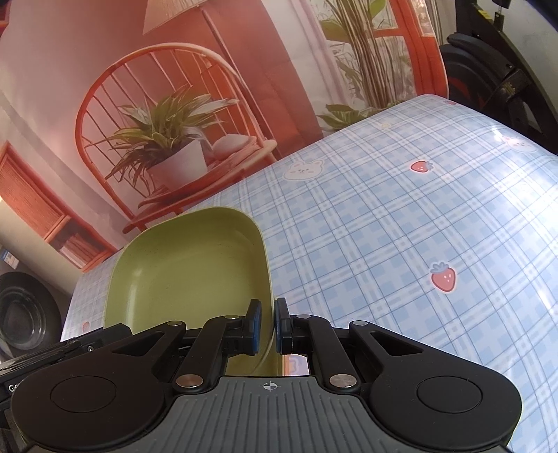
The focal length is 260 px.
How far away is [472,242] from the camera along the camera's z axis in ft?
0.650

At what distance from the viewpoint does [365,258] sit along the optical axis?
24.9 centimetres

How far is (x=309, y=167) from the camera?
0.385m

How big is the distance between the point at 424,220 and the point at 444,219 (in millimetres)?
24

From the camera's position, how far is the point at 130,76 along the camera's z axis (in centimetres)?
38.9

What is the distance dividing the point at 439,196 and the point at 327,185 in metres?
0.150

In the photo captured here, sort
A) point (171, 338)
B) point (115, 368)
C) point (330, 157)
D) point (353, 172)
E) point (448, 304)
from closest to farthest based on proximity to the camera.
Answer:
point (115, 368), point (171, 338), point (448, 304), point (353, 172), point (330, 157)

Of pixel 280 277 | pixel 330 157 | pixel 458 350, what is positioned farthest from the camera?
pixel 330 157

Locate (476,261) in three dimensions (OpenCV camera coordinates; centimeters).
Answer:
(19.7, 1.7, 18.6)

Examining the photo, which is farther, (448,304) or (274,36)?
(274,36)

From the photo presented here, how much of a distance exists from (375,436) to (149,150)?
607mm

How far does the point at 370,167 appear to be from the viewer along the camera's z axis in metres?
0.325

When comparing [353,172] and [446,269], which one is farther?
[353,172]

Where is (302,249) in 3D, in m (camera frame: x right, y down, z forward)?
(0.041, 0.007, 0.294)

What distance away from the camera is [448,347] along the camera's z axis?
0.528 feet

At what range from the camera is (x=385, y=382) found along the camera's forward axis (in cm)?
5.3

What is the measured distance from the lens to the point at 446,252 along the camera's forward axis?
8.17 inches

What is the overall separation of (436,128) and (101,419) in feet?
1.495

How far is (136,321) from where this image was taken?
0.182 metres

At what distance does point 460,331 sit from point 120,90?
2.111ft

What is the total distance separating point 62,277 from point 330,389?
1582mm

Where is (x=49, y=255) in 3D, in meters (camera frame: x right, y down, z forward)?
(-1.125, 0.063, 1.009)
